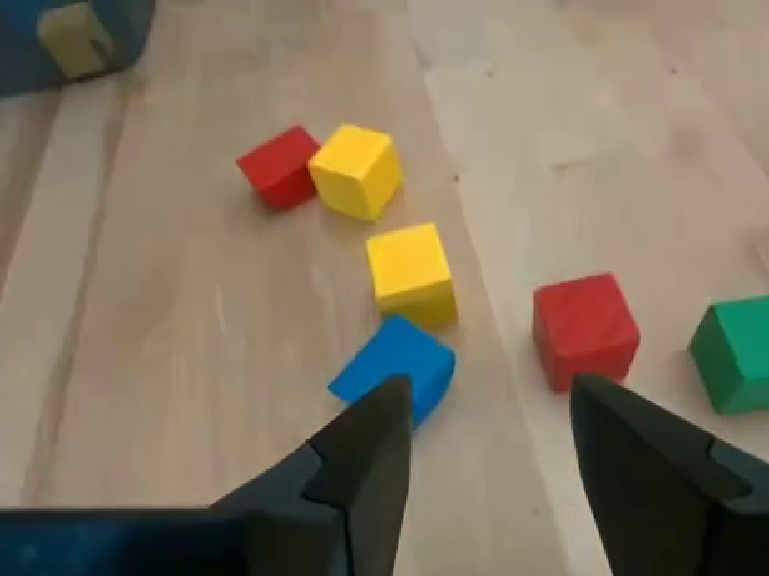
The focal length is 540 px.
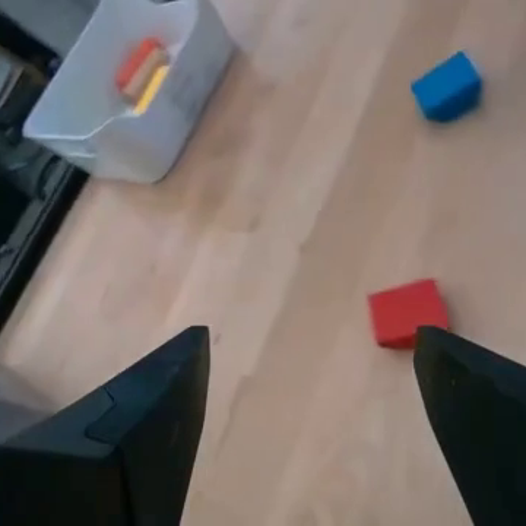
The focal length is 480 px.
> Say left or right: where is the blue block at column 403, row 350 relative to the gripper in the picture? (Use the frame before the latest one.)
Left
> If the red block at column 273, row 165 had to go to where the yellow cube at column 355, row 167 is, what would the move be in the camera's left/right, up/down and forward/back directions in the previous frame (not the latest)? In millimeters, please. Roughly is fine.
Right: 43 mm, down: 6 mm, back: 21 mm
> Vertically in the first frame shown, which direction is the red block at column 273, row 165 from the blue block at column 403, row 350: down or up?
Up
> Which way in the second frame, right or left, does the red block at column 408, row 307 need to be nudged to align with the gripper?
Left
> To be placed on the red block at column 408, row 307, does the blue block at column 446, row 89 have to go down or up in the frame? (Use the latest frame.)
Down
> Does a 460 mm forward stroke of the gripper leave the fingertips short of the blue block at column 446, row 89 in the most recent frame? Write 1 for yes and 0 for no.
0
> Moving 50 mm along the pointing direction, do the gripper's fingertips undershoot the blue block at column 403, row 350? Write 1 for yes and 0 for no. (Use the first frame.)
1
